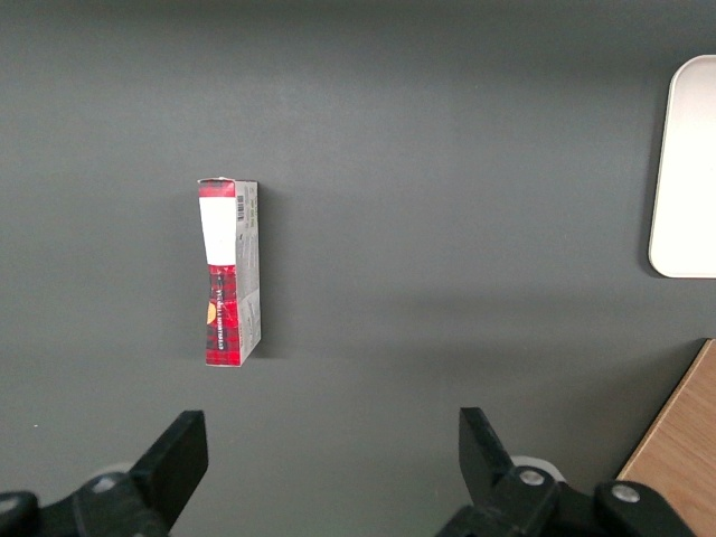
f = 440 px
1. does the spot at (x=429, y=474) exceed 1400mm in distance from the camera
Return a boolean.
false
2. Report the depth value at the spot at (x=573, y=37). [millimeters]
approx. 491mm
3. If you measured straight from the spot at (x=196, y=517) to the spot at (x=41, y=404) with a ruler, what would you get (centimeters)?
approx. 26.6cm
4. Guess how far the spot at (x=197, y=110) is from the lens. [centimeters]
approx. 50.7cm
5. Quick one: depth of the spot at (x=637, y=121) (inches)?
approx. 20.1in
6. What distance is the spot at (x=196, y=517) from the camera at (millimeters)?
approx. 630mm
